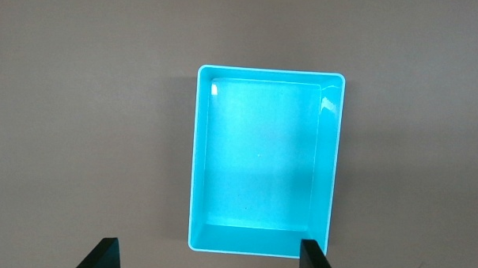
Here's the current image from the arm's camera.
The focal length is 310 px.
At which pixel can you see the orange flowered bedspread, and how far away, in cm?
Not found
